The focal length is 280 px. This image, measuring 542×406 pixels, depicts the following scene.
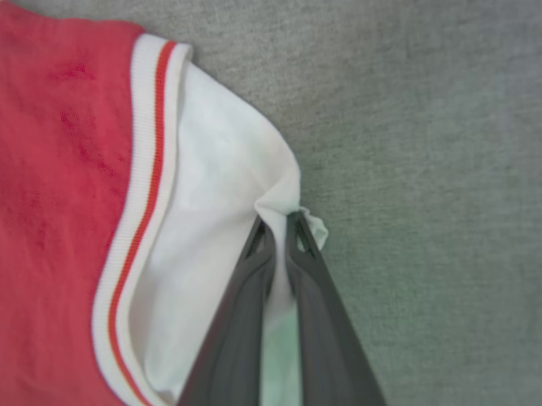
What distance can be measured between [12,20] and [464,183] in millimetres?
168

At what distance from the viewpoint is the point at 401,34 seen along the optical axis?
78 mm

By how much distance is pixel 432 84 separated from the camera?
0.262 feet

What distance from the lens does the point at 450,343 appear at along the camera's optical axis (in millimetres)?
99

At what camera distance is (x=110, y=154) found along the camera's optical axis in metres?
0.099

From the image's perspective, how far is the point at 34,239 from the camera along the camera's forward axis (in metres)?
0.117

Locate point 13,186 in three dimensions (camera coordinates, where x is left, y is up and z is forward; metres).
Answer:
(0.110, 0.007, 0.115)

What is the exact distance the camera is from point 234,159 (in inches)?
3.66

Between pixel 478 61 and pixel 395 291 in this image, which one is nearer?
pixel 478 61

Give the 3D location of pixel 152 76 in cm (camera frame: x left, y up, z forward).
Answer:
(3.7, 4.0, 8.7)

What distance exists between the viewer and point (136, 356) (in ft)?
0.362

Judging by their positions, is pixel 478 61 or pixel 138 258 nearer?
pixel 478 61

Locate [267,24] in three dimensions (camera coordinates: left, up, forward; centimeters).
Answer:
(0.1, 5.6, 8.4)

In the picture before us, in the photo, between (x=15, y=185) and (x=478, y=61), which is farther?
(x=15, y=185)

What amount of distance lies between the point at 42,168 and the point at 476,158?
6.17 inches

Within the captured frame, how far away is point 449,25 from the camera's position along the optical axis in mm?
76

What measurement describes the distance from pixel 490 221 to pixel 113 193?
130 mm

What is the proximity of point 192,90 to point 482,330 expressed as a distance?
13.1cm

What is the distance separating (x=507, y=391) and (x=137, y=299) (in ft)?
0.481

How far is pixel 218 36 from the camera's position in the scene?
0.088 metres
